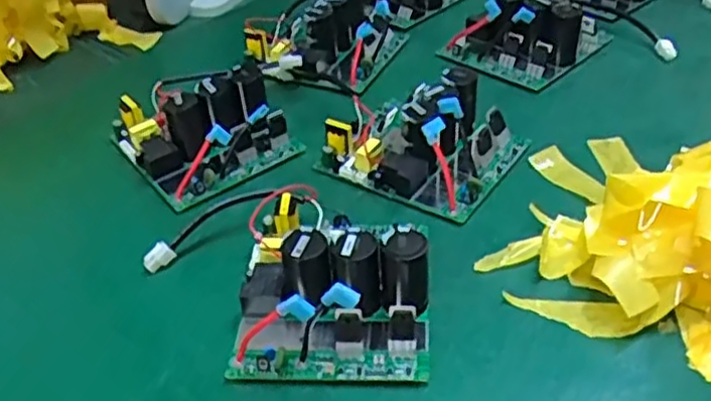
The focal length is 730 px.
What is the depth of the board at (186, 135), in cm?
61.6
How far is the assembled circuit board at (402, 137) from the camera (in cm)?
58.3
